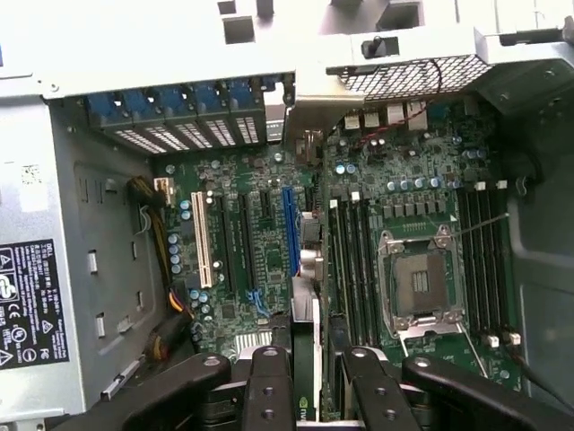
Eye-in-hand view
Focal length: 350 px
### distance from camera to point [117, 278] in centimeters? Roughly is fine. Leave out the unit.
24

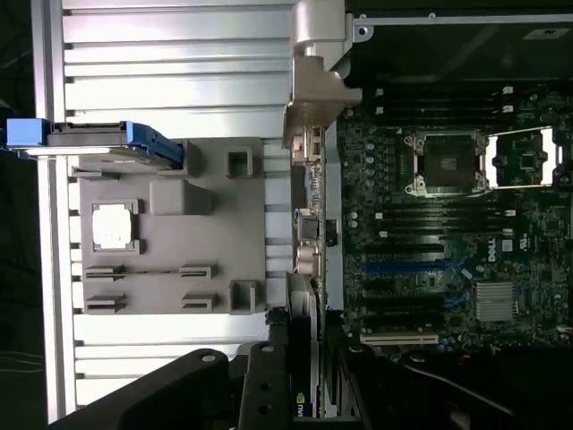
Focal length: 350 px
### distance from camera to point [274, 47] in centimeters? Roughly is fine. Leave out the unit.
41

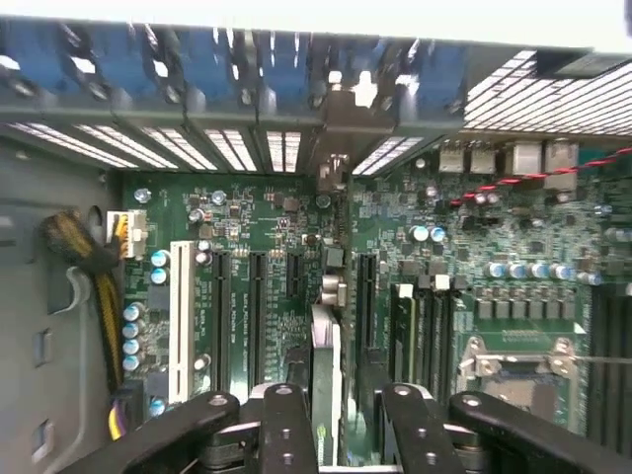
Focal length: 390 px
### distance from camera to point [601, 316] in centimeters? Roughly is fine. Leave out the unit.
23

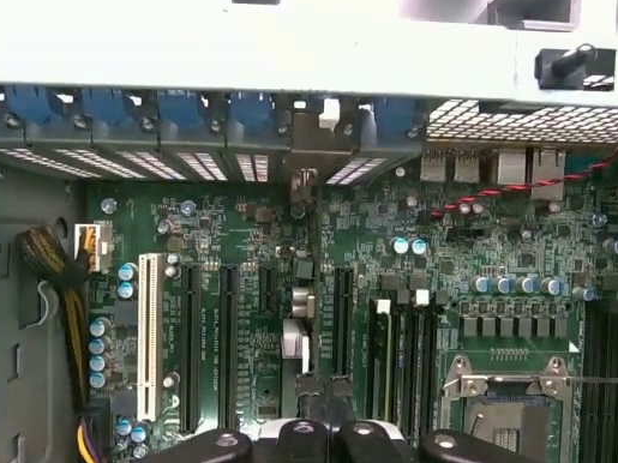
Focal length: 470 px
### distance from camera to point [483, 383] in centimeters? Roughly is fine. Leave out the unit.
26

